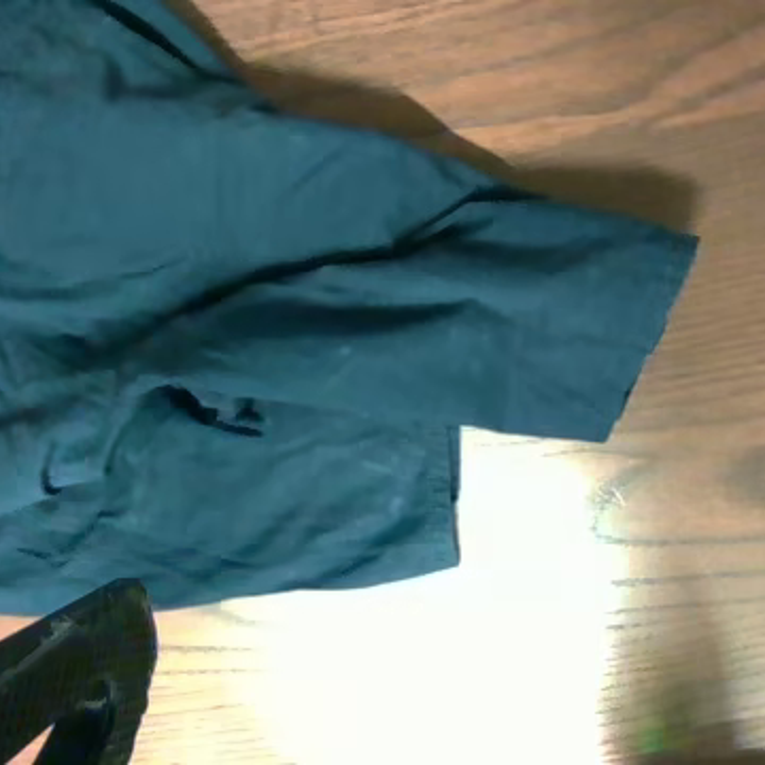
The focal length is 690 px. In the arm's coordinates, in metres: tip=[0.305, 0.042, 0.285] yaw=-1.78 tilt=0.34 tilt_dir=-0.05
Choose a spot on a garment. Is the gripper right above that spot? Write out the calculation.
Garment: at (179, 300)
Spot straight below the gripper: (517, 398)
Gap right in the picture ~ -0.186 m
Gap up in the picture ~ 0.049 m
Picture right, in the arm's axes = (cos(yaw), sin(yaw)) = (cos(-1.78), sin(-1.78)) = (-0.208, -0.978)
Picture up, in the arm's axes = (-sin(yaw), cos(yaw)) = (0.978, -0.208)
Move = gap right * picture right + gap up * picture up = -0.186 * (-0.208, -0.978) + 0.049 * (0.978, -0.208) = (0.087, 0.172) m
Target = tip + move = (0.305, 0.042) + (0.087, 0.172) = (0.392, 0.214) m
Distance to move = sqrt(0.087**2 + 0.172**2) = 0.193 m
Lined up (within 0.02 m)? 0.193 >= 0.02, so no
